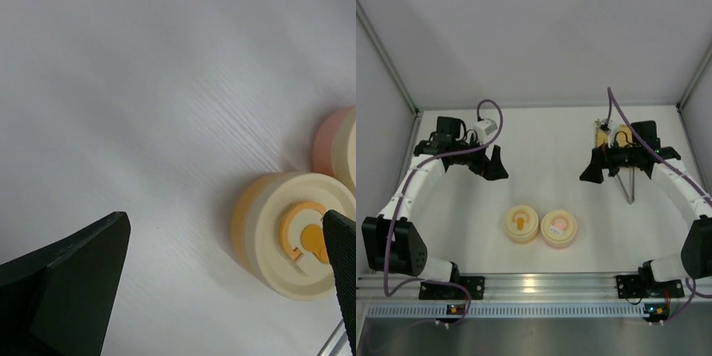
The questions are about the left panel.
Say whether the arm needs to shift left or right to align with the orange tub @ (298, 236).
Right
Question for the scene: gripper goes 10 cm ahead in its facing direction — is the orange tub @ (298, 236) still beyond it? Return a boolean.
False
